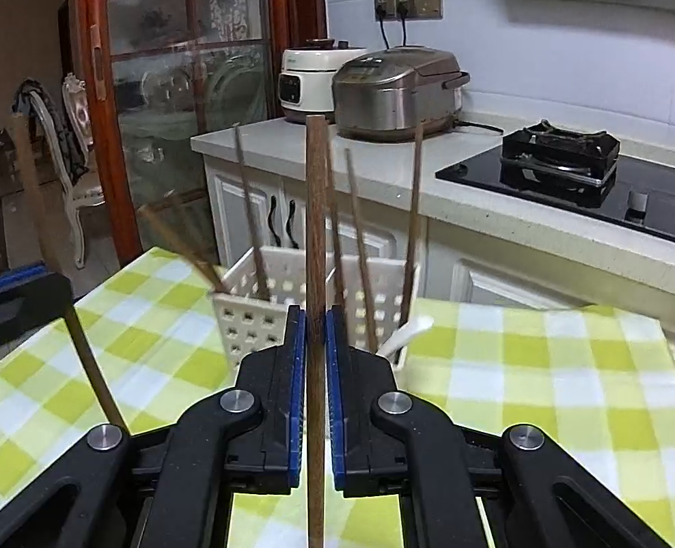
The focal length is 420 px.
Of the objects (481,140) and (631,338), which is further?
(481,140)

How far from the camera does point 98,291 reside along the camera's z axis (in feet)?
1.906

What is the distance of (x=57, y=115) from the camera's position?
1.783m

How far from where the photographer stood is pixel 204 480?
6.2 cm

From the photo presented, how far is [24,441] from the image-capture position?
1.057ft

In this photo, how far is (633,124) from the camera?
0.803 m

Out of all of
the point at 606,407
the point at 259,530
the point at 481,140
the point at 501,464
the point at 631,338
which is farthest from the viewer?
the point at 481,140

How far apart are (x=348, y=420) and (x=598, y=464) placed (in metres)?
0.353

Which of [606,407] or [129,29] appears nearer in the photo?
[606,407]

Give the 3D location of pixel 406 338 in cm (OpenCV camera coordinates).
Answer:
(5.0, 4.8, 30.6)

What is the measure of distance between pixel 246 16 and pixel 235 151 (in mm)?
687

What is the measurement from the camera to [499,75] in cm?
101.1

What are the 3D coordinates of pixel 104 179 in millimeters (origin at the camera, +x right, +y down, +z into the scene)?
(-697, -266, 1105)

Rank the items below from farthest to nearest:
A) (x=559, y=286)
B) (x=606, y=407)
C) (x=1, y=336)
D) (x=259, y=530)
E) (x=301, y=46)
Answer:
1. (x=301, y=46)
2. (x=559, y=286)
3. (x=606, y=407)
4. (x=259, y=530)
5. (x=1, y=336)

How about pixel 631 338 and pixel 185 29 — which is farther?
pixel 185 29

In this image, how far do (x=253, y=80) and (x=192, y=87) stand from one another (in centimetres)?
26.8

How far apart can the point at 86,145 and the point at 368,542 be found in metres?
3.238

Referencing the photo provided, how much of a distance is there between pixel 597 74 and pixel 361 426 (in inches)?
43.40

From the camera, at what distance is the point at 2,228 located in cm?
275.4

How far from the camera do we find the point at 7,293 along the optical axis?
10.7 centimetres

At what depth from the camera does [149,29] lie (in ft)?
3.390

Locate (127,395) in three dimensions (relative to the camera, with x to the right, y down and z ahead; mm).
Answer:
(-221, 137, 400)

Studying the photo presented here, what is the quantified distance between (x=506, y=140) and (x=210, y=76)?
1019mm
